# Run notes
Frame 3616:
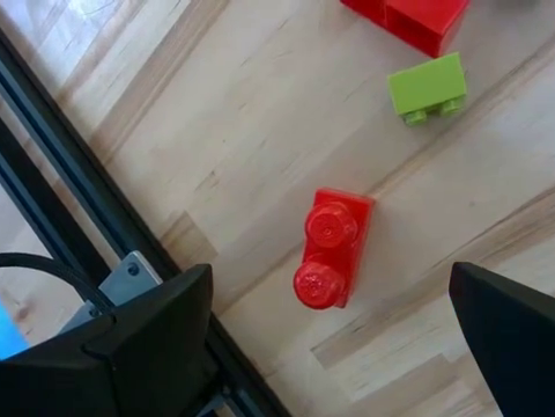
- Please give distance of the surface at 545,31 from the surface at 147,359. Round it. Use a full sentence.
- Measured in 3D, the distance from the surface at 545,31 to the surface at 147,359 is 21 cm.
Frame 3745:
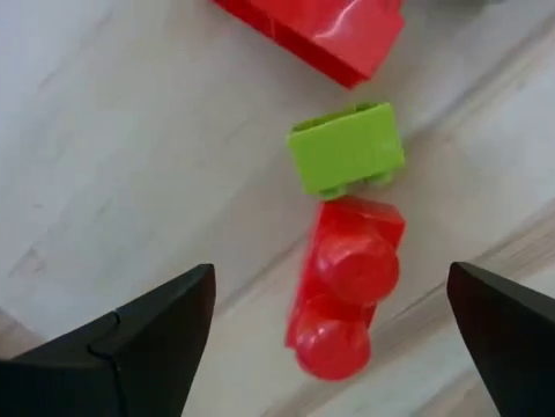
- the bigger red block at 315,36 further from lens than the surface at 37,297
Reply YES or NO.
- NO
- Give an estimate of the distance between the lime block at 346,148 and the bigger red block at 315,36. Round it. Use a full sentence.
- The straight-line distance between the lime block at 346,148 and the bigger red block at 315,36 is 3 cm.
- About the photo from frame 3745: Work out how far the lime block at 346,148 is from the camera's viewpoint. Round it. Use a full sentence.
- Judging by eye, the lime block at 346,148 is 11 cm from the camera.
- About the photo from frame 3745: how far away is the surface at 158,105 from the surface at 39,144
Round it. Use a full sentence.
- Going straight from the surface at 39,144 to the surface at 158,105 covers 5 cm.
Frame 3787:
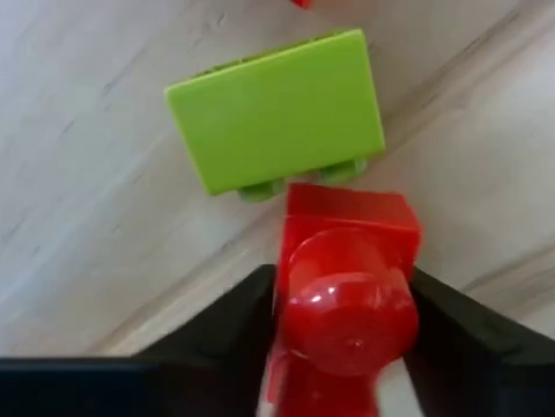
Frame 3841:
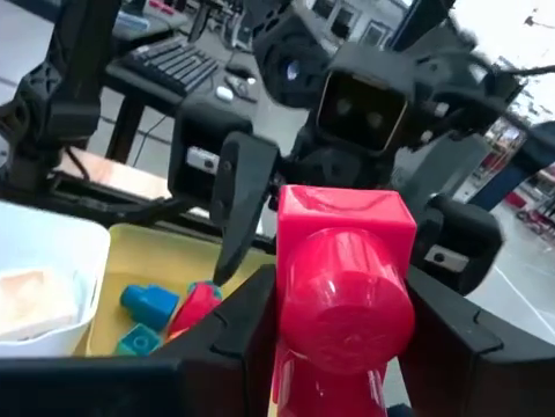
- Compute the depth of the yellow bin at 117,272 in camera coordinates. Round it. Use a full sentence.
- The yellow bin at 117,272 has a depth from the camera of 47 cm.
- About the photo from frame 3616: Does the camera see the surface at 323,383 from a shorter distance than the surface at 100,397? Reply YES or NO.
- NO
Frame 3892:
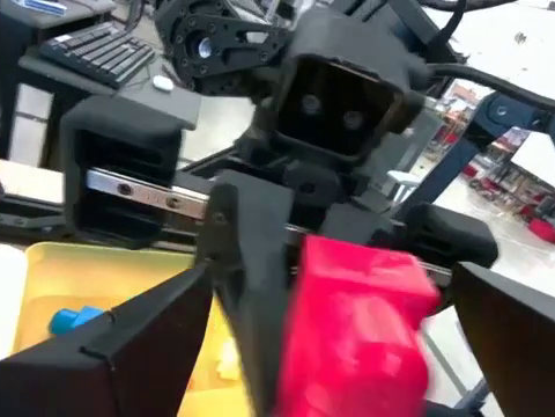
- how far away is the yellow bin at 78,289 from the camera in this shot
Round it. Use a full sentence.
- The yellow bin at 78,289 sits 44 cm from the camera.
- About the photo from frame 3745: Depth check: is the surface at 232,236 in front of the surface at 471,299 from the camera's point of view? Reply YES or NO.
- NO
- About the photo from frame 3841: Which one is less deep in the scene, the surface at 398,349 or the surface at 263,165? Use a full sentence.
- When the surface at 398,349 and the surface at 263,165 are compared by distance to the camera, the closer is the surface at 398,349.
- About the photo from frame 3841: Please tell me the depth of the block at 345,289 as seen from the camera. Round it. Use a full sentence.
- The range from the camera to the block at 345,289 is 7 cm.
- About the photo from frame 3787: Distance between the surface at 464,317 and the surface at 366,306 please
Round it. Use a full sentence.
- Measured in 3D, the distance from the surface at 464,317 to the surface at 366,306 is 2 cm.
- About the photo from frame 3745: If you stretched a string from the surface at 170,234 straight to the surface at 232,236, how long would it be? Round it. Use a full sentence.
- Measured point to point, the surface at 170,234 and the surface at 232,236 are 3 cm apart.
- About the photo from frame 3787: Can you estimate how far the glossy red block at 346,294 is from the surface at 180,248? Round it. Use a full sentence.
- The direct distance between the surface at 180,248 and the glossy red block at 346,294 works out to 6 cm.
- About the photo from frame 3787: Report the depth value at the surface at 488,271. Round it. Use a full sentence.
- The scene depth at the surface at 488,271 is 10 cm.
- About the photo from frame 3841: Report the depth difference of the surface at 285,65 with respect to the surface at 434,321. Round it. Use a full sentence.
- Behind the surface at 434,321, at a greater camera distance, sits the surface at 285,65, by 20 cm.
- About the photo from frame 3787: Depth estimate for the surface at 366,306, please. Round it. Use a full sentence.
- The surface at 366,306 is at a depth of 7 cm.
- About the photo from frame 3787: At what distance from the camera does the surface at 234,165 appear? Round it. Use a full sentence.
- From the lens, the surface at 234,165 is about 6 cm away.
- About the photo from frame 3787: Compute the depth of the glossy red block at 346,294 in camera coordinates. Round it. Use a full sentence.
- The image puts the glossy red block at 346,294 at a depth of 7 cm.
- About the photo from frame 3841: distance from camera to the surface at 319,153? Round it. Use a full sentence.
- Seen from the camera, the surface at 319,153 lies at a depth of 21 cm.
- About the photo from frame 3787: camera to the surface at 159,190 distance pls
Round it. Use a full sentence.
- Along the camera's viewing axis, the surface at 159,190 is 10 cm out.
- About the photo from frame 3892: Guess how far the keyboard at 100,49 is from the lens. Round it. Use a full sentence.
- The keyboard at 100,49 has a depth from the camera of 92 cm.
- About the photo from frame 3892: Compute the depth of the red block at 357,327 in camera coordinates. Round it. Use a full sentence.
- The distance between the camera and the red block at 357,327 comes out to 8 cm.
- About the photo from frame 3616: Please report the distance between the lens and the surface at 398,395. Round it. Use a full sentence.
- The surface at 398,395 sits 22 cm from the camera.
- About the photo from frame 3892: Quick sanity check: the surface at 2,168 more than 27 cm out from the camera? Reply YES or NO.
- YES
